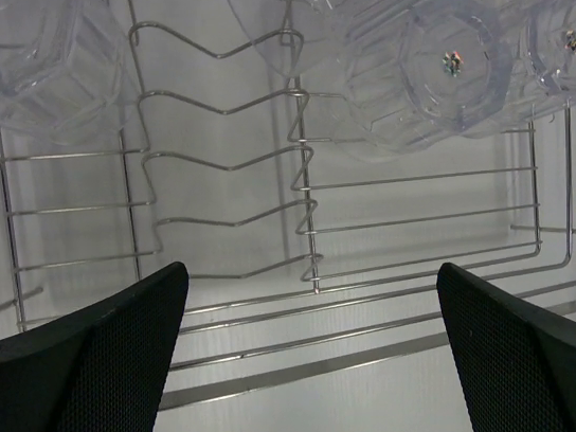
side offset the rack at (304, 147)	Left: 0.3 inches.
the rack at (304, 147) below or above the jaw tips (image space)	Above.
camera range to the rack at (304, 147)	11.5 inches.
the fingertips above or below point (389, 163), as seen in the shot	Below.
